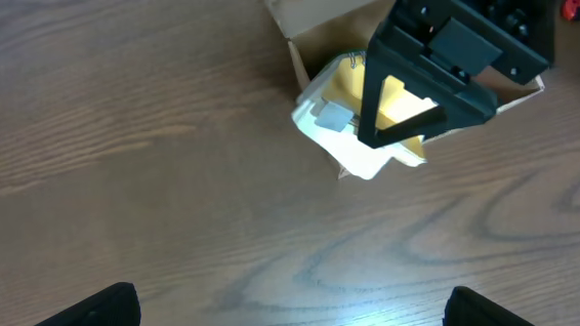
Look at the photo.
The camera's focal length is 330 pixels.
How far in the gripper's pointing direction does the box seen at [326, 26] lie beyond the fingertips? Answer: about 287 millimeters
For the fingers to point straight at the box, how much horizontal and vertical travel is needed? Answer: 36 millimeters to the right, then 69 millimeters up
